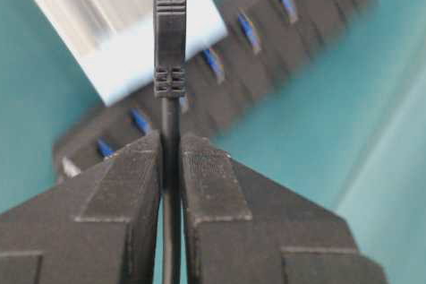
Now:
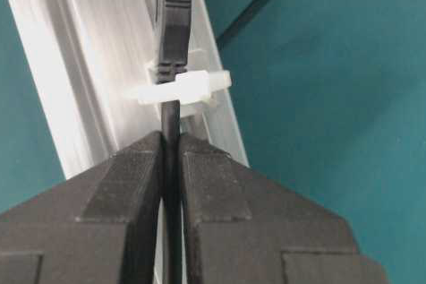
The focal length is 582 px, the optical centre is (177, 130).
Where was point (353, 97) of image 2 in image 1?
out of view
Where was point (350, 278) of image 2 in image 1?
on the gripper
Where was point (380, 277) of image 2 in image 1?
on the gripper
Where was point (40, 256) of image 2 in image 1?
on the gripper
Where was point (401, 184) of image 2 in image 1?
out of view
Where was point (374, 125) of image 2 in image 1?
out of view
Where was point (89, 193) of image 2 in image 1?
on the gripper
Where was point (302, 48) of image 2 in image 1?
out of view
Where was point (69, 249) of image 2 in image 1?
on the gripper
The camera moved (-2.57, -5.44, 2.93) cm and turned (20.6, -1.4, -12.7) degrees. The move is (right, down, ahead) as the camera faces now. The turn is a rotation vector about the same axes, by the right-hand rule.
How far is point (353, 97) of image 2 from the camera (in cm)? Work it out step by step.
Match in image 1: out of view, so can't triangulate
Depth by eye: about 22.8 cm
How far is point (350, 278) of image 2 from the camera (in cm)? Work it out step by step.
Match in image 1: it moves with the camera, so can't triangulate
Depth by eye: about 7.3 cm
